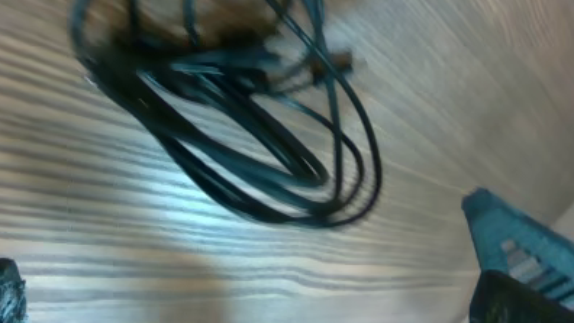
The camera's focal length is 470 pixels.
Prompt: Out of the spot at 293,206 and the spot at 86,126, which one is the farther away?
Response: The spot at 293,206

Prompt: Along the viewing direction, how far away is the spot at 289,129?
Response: 0.275 m

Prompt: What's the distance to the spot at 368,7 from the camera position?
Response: 0.250 m

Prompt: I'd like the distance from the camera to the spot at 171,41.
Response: 0.196 m

